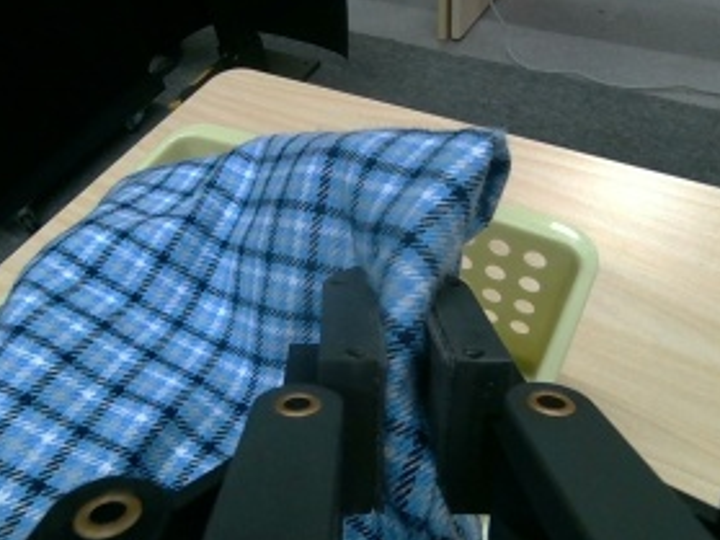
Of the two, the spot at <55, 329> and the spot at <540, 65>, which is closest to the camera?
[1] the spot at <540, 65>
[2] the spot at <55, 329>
2
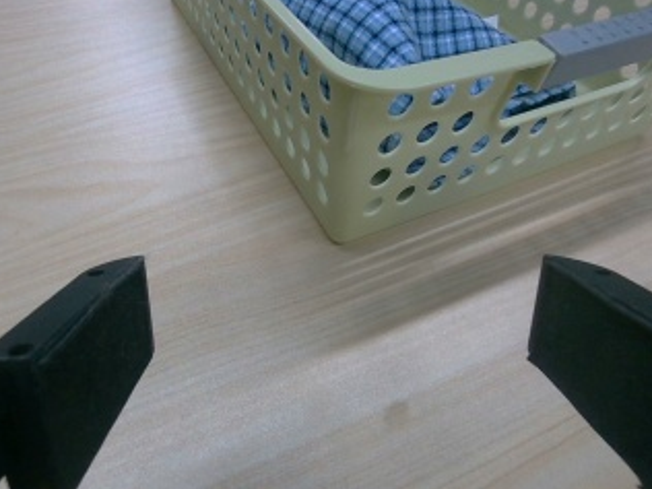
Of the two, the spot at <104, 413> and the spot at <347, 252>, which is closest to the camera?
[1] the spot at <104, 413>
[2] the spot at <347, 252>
1
